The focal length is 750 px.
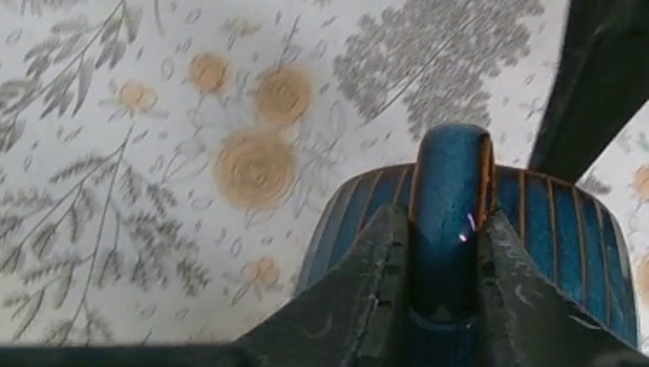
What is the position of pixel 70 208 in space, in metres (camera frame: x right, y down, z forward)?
(-0.119, 0.011, 0.381)

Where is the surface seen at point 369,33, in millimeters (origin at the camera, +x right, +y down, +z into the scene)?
(25, -82, 405)

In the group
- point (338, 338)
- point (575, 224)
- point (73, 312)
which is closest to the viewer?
point (338, 338)

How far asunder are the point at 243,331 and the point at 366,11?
0.18 m

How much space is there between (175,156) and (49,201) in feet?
0.20

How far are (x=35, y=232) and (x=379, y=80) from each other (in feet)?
0.60

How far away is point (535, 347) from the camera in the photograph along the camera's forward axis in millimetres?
78

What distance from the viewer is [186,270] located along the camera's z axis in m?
0.38

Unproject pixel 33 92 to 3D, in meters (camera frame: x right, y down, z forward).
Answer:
(-0.139, -0.045, 0.386)

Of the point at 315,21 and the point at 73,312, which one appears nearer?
the point at 73,312

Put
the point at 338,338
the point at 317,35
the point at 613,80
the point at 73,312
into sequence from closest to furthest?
the point at 338,338
the point at 613,80
the point at 73,312
the point at 317,35

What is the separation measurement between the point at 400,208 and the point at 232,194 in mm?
253

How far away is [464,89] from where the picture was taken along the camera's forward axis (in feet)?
1.33

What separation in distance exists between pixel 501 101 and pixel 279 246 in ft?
0.47

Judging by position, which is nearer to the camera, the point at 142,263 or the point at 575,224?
the point at 575,224

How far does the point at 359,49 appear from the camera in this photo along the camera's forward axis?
403 millimetres

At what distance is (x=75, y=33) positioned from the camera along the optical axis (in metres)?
0.39

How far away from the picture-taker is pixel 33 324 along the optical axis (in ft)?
1.23

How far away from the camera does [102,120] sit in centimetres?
38.7

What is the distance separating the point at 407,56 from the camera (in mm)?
405

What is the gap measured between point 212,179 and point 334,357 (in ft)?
1.03

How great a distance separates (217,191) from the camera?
388 millimetres
